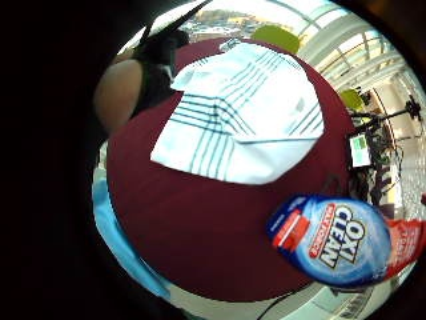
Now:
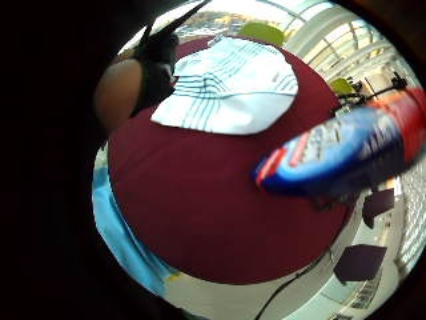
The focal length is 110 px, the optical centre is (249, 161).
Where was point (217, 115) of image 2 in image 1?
[231, 159]
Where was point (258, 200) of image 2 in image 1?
[267, 244]
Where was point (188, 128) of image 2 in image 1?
[197, 174]
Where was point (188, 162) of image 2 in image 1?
[199, 212]
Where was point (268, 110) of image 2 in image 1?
[290, 158]
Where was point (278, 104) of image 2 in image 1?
[302, 150]
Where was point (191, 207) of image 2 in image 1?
[204, 251]
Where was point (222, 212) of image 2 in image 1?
[234, 255]
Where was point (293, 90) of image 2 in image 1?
[318, 129]
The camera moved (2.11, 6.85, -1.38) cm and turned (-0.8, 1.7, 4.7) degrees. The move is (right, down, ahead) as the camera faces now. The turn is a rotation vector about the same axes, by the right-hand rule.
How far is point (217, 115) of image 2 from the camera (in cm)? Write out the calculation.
Same point in image 1: (231, 159)
Lens distortion: too large to triangulate
Depth ≈ 15.3 cm
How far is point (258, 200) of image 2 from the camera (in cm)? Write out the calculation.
Same point in image 1: (267, 244)
Lens distortion: too large to triangulate
Depth ≈ 15.5 cm
